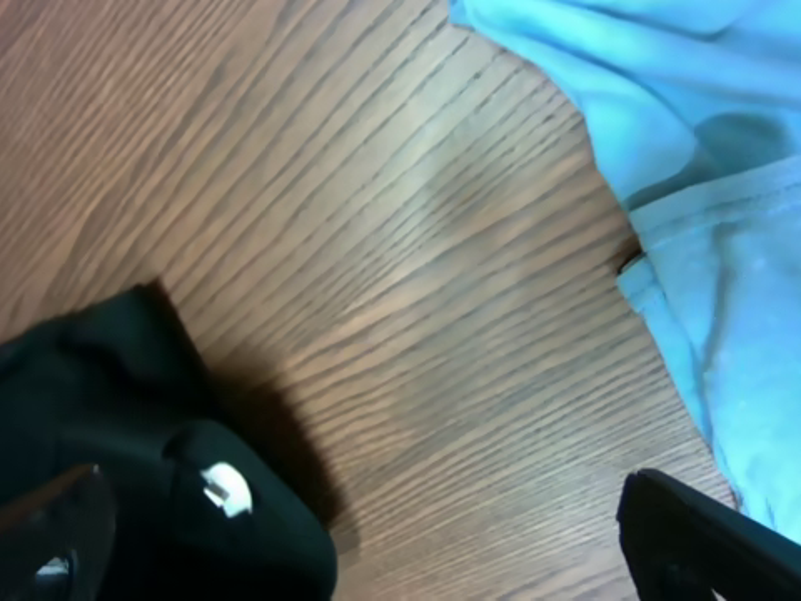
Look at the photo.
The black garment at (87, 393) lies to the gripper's left.
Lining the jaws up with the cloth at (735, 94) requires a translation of 12.0 centimetres to the right and 5.9 centimetres up.
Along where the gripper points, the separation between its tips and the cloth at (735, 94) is 11.6 centimetres.
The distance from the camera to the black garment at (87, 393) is 29.1 centimetres.
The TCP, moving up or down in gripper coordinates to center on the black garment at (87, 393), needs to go 9.6 centimetres down.
